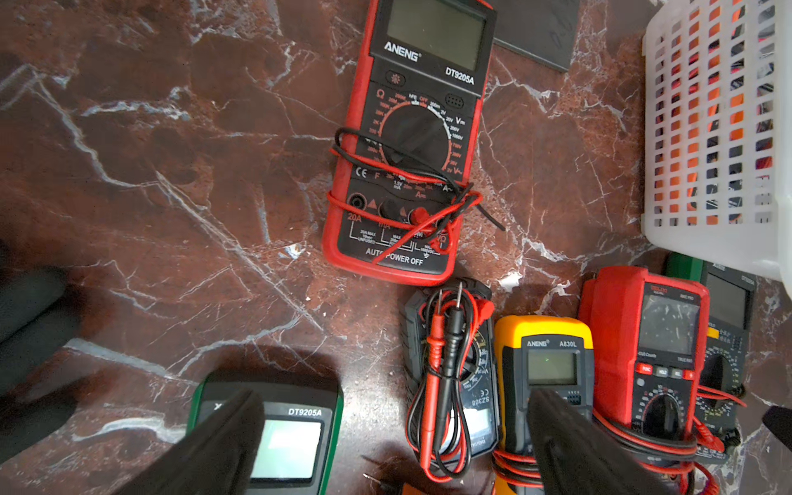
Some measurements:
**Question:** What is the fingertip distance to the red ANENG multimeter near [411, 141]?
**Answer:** 13.3 cm

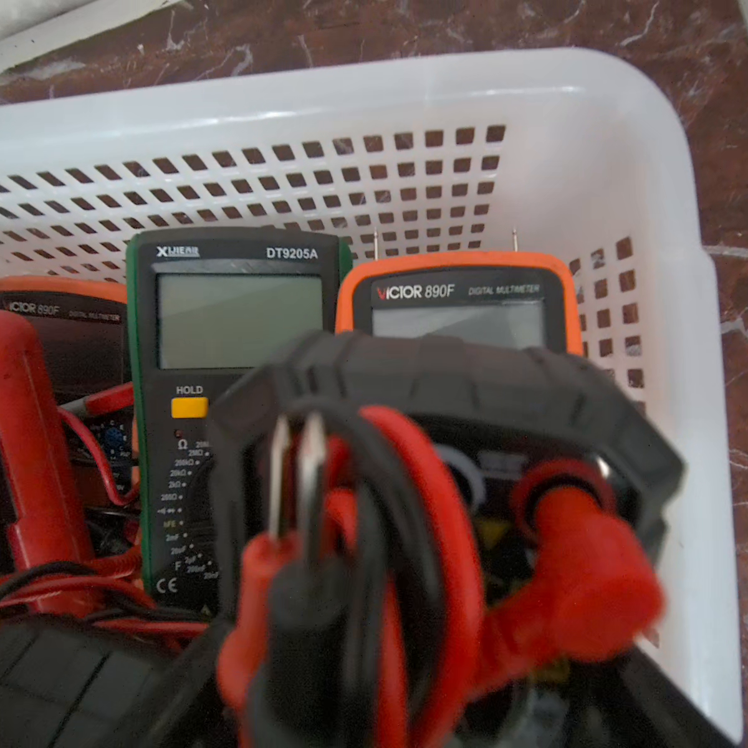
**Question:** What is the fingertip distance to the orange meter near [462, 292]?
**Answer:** 8.8 cm

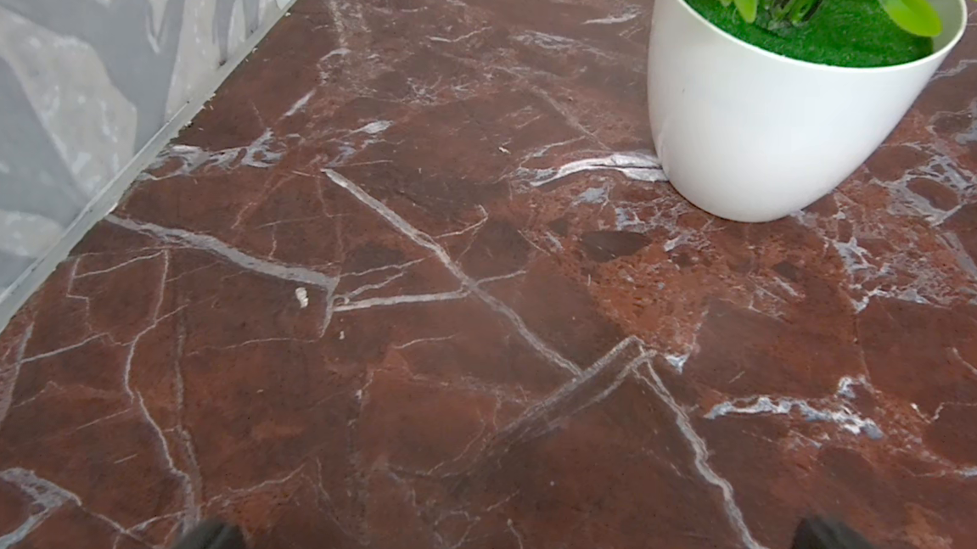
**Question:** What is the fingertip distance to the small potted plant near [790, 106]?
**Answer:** 14.2 cm

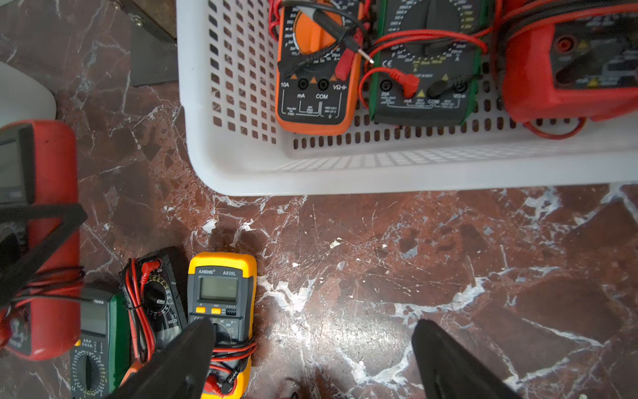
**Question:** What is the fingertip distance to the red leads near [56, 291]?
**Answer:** 23.7 cm

